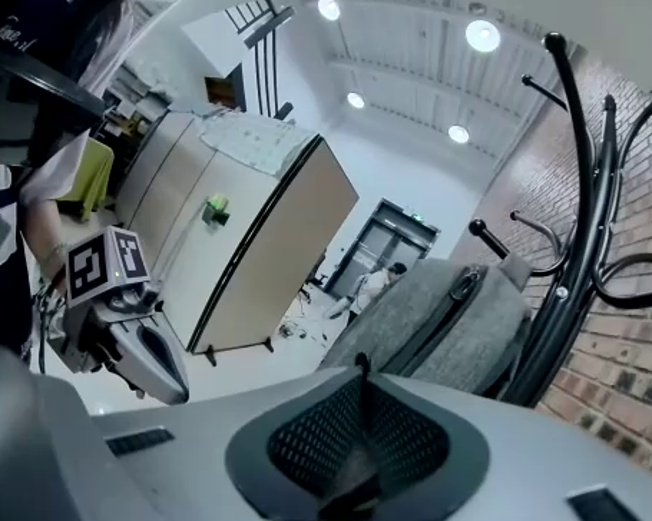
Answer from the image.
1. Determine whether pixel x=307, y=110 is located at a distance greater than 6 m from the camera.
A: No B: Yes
A: No
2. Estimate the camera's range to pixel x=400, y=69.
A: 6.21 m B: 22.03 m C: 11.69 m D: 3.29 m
D: 3.29 m
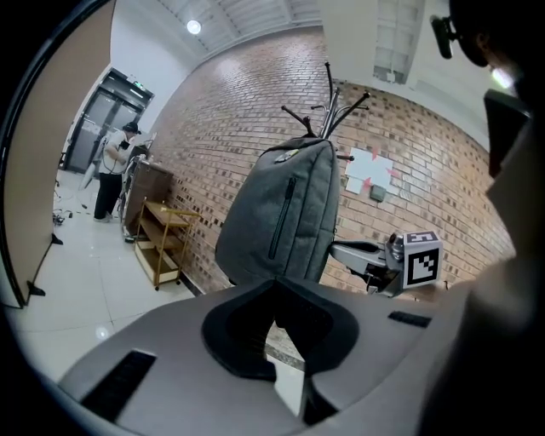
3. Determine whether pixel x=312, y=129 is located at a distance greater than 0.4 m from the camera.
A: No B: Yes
B: Yes
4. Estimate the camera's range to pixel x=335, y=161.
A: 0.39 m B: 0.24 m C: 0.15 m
B: 0.24 m
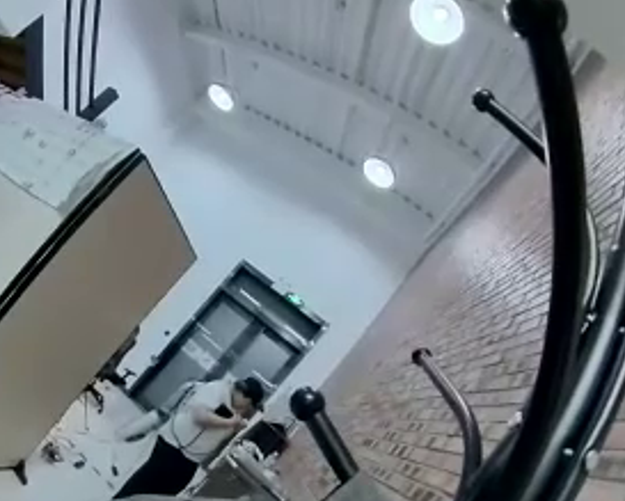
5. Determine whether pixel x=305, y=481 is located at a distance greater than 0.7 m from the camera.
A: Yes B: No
A: Yes
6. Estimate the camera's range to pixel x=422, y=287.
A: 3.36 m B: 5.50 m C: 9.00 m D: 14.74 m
A: 3.36 m
